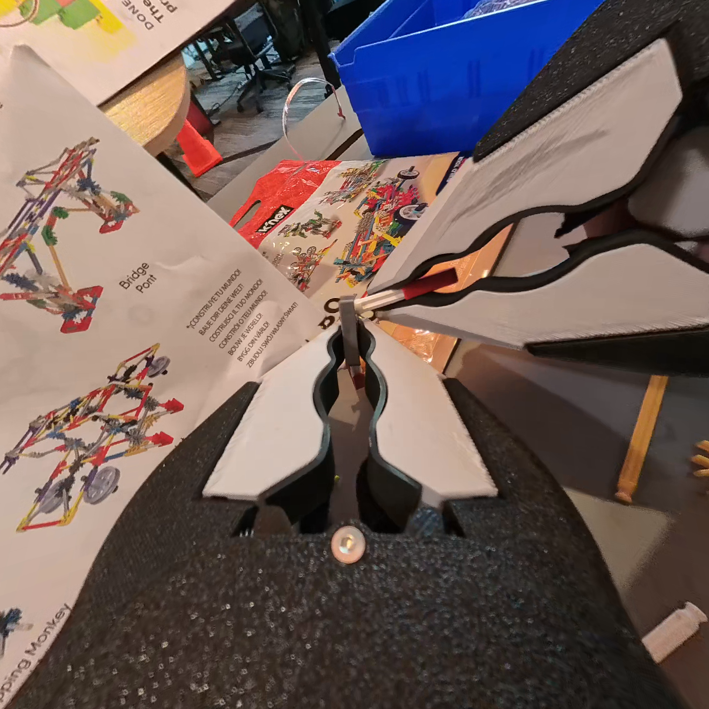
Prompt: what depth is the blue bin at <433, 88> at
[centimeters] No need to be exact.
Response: 27 cm

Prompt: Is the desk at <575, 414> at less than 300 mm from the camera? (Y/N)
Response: Y

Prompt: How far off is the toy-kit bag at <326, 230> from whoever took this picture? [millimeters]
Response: 308 mm

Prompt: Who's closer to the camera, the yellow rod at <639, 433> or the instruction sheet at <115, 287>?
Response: the instruction sheet

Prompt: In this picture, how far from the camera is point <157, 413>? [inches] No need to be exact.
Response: 3 in

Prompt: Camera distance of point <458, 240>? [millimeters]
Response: 99 mm

